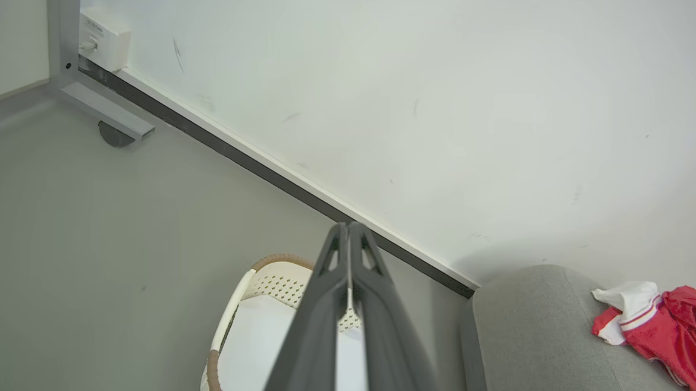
(1) Please give distance of the basket at (246, 333) from the point at (467, 239). Give it in m.
Solution: About 0.614 m
(2) From this vantage point, how far off is the basket at (246, 333), in m?
Solution: About 0.424 m
(3) The point at (267, 115) from the point at (618, 52), distance, in m?
Solution: About 0.679 m
(4) Which is farther out, the point at (121, 323) or the point at (662, 226)?
Solution: The point at (662, 226)
(5) For this image, determine the depth of the point at (467, 239). Give it in m.
Solution: About 0.795 m
(6) 1.6 m — is the point at (267, 115) closer than that to the camera? Return a boolean.
Solution: True
